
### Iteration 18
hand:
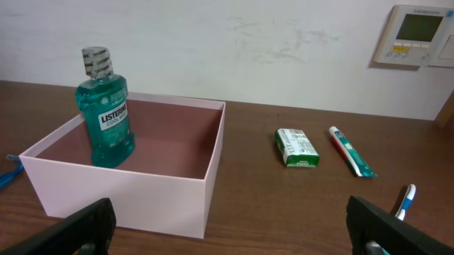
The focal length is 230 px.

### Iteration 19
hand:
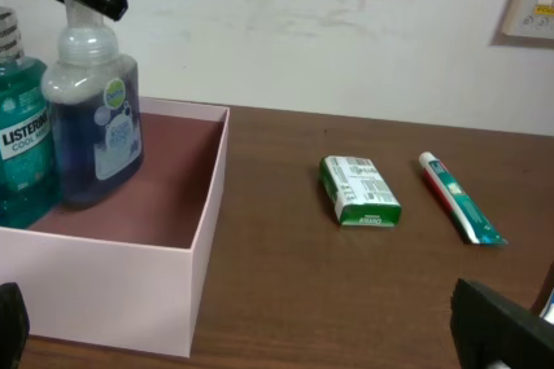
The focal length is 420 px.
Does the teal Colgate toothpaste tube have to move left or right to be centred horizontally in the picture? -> left
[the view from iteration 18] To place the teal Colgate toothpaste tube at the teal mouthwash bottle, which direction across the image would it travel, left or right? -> left
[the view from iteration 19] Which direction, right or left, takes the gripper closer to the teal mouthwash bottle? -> left
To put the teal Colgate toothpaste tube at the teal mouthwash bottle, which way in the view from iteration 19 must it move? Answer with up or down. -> up
